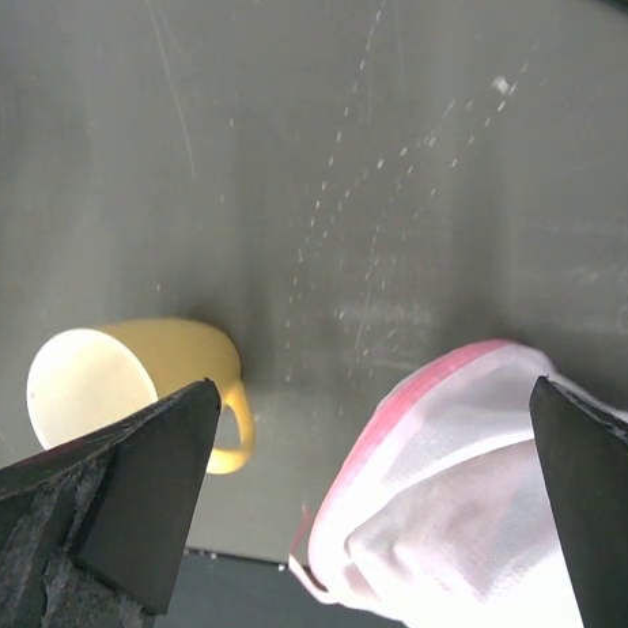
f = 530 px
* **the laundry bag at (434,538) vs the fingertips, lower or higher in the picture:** Lower
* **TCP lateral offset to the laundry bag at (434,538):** Right 2.4 cm
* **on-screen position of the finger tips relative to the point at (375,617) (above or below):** Above
